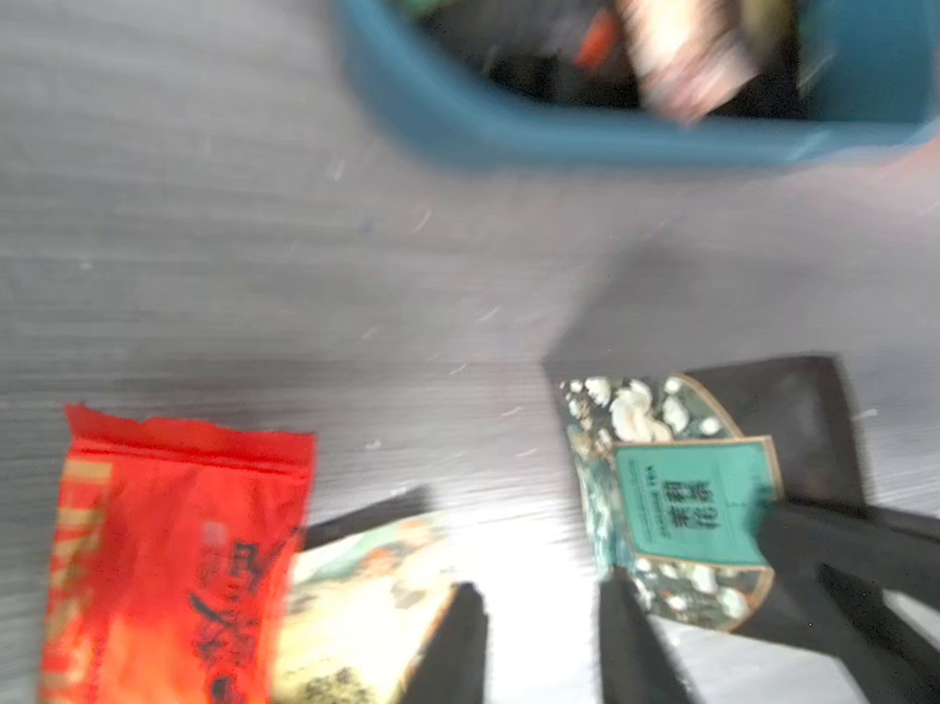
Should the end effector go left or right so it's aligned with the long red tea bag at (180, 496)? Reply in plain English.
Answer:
To reach the long red tea bag at (180, 496), the hand has to go left.
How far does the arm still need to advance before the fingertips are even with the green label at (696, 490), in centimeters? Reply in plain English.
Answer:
Along where the gripper points, the separation between its tips and the green label at (696, 490) is 4.4 centimeters.
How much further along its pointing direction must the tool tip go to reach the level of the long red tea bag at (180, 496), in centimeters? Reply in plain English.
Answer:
Looking down the gripper's axis, the fingertips are behind the long red tea bag at (180, 496) by 2.7 centimeters.
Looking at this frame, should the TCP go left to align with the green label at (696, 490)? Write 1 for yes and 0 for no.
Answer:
0
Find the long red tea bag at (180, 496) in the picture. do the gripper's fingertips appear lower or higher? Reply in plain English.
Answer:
In the picture, the gripper's fingertips appear lower than the long red tea bag at (180, 496).
